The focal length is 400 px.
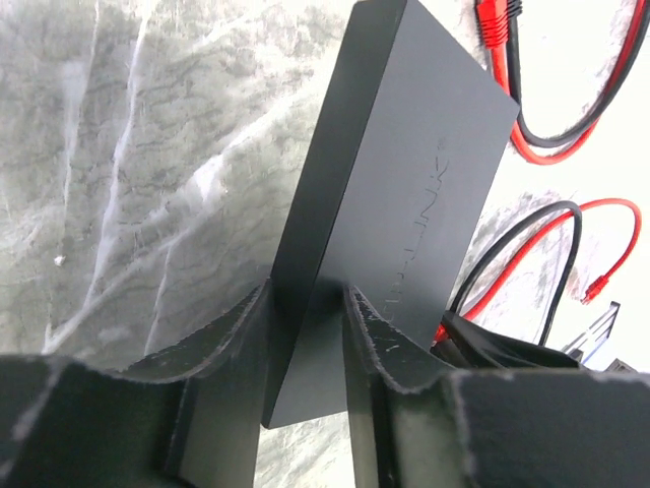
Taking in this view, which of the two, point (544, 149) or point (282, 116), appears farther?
point (544, 149)

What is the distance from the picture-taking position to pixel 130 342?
0.128 m

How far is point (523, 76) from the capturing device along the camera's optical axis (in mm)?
236

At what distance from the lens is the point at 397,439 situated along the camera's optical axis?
56 mm

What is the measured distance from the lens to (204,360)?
0.260ft

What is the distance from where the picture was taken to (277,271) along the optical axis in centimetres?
15.3

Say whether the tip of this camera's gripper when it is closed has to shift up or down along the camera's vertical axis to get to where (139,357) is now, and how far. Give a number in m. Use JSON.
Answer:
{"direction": "down", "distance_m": 0.019}

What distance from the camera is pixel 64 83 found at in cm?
9.6

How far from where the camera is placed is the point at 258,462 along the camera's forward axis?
190 millimetres

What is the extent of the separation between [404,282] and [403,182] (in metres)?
0.046

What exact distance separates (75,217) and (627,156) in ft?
1.740

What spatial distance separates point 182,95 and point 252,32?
3.0 cm

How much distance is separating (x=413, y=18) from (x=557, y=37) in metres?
0.177

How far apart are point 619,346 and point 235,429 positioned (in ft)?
2.759

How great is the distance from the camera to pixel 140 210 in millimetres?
117

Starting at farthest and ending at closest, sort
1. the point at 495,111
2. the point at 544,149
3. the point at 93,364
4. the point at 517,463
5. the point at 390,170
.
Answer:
the point at 544,149 > the point at 495,111 > the point at 390,170 > the point at 93,364 > the point at 517,463

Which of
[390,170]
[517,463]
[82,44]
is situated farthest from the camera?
[390,170]

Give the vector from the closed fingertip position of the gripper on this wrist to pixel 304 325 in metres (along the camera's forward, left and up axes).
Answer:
(-0.007, 0.001, -0.011)

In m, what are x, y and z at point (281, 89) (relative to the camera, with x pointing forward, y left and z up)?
(0.134, 0.014, 0.053)

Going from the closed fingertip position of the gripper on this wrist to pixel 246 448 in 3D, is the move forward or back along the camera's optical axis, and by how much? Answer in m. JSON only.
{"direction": "back", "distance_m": 0.046}

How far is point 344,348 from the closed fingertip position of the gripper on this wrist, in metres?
0.025

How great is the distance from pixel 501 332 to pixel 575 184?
0.490 ft

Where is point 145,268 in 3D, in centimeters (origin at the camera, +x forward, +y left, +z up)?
(12.3, 5.5, -0.7)

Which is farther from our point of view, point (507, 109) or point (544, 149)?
point (544, 149)

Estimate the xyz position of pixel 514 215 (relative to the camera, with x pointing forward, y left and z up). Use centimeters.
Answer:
(28.9, -14.0, 2.3)

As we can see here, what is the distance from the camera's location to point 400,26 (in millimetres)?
126

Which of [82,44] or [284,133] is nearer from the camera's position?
[82,44]
